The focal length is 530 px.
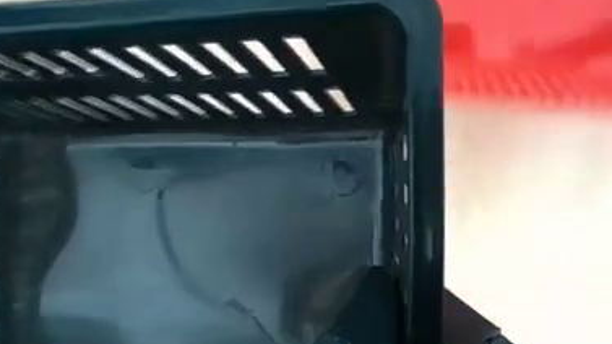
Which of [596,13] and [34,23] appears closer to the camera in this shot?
[34,23]

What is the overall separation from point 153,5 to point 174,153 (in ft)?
0.257

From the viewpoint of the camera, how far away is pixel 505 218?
0.902ft

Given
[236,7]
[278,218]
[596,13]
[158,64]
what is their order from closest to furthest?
[236,7], [158,64], [278,218], [596,13]

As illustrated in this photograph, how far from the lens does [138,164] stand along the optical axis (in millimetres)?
158

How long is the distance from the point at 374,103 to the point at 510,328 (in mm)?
222

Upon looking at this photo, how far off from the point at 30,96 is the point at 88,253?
0.056m

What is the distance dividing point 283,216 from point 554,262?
0.191 meters

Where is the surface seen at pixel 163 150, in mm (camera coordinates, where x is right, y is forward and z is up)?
(-41, 157, 6)

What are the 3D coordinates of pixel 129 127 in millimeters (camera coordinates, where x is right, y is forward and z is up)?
(-49, 152, 12)

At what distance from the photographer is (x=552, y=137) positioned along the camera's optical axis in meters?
0.261

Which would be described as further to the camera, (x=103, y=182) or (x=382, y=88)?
(x=103, y=182)

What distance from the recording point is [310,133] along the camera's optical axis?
0.481 feet

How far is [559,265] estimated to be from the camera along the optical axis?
27.3 cm

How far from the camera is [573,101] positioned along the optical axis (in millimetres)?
258

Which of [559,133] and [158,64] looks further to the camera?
[559,133]

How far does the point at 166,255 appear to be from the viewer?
156 millimetres

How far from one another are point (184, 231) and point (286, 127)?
0.141 feet

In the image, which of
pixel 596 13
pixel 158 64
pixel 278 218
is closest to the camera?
pixel 158 64

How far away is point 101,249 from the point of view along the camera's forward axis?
0.160 meters

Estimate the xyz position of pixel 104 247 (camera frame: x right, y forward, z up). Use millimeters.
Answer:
(-59, 160, -22)

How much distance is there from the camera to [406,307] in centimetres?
7.9

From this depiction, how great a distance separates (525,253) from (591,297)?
4.4cm
